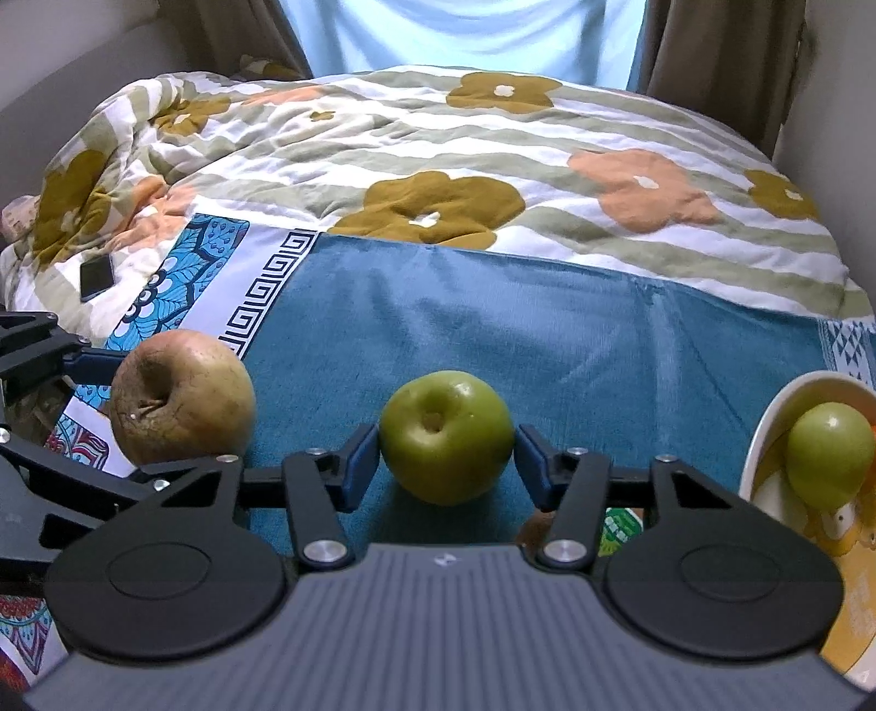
Question: Direction in the image for moving the smooth green apple to the dark phone? Choose up or down.
1) down
2) up
Answer: 2

Question: Relative to the dark phone located at (97, 276), how far left/right, up/down and forward/back is the teal towel located at (493, 339), using the camera's directions?
1) left by 0.691 meters, down by 0.120 meters and back by 0.343 meters
2) left by 0.691 meters, up by 0.120 meters and back by 0.343 meters
3) right by 0.691 meters, up by 0.120 meters and back by 0.343 meters
4) right by 0.691 meters, down by 0.120 meters and back by 0.343 meters
Answer: 4

Question: Estimate the width of the smooth green apple: is it below 0.077 meters?
1) Yes
2) No
Answer: 1

Question: What depth direction, closer to the camera or farther from it, takes the smooth green apple to the dark phone?
1) closer
2) farther
Answer: 2

